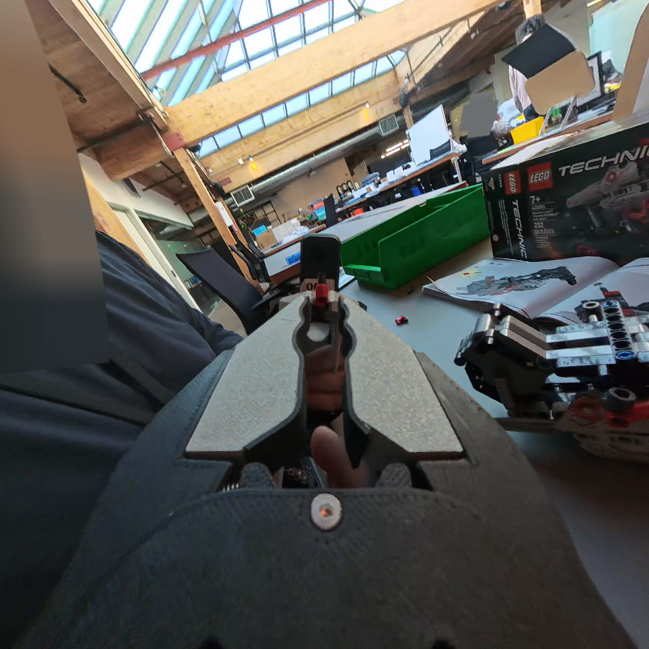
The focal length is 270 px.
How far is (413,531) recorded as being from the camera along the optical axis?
0.156 feet

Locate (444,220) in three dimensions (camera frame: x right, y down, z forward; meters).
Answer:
(0.230, -0.200, 0.524)

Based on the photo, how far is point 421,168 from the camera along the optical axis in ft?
9.844

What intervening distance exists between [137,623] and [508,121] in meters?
4.600

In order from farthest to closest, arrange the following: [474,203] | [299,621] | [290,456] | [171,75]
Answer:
[171,75], [474,203], [290,456], [299,621]

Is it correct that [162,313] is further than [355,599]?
Yes

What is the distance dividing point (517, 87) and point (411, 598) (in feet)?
10.772

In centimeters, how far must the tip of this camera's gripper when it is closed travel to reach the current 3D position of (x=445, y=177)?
390.2

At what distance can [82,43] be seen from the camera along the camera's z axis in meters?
2.794

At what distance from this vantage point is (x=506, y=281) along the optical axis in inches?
14.47

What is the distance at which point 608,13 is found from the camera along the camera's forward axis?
4.105 meters

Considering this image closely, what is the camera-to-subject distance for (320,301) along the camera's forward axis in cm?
15.8

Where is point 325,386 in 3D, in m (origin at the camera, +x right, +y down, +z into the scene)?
(0.000, 0.056, 0.243)

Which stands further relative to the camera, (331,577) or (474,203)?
(474,203)

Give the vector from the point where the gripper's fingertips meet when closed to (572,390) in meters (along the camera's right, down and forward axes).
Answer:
(0.152, 0.054, 0.014)

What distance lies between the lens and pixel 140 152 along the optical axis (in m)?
4.258

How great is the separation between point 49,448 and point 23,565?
58 millimetres

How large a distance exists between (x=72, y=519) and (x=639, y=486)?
0.311 metres

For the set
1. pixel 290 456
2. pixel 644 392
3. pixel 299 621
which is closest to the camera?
pixel 299 621

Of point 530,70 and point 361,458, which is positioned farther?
point 530,70

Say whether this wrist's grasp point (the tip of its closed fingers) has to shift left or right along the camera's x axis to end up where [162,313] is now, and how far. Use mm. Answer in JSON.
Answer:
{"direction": "left", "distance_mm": 198}

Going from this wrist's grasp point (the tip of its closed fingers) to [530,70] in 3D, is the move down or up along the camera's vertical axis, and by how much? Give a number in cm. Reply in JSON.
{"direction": "up", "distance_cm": 149.2}

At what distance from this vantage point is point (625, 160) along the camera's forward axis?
258mm

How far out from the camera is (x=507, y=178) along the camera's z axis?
0.378 metres

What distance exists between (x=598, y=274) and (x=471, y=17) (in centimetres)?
735.3

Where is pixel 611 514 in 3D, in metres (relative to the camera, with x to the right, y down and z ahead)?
(0.147, 0.097, 0.139)

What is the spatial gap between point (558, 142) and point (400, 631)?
19.72 inches
